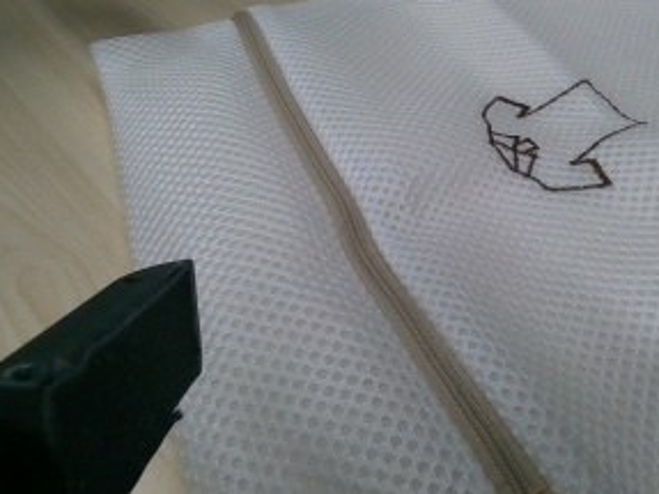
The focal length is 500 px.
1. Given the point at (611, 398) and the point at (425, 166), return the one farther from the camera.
the point at (425, 166)
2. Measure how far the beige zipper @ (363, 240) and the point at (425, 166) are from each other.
approx. 4 cm
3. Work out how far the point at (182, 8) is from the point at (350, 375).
approx. 24 cm
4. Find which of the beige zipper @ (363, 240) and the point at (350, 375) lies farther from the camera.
the beige zipper @ (363, 240)
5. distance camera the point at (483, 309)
approx. 15 cm
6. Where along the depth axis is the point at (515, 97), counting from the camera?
approx. 21 cm
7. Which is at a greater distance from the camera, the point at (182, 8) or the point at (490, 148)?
the point at (182, 8)
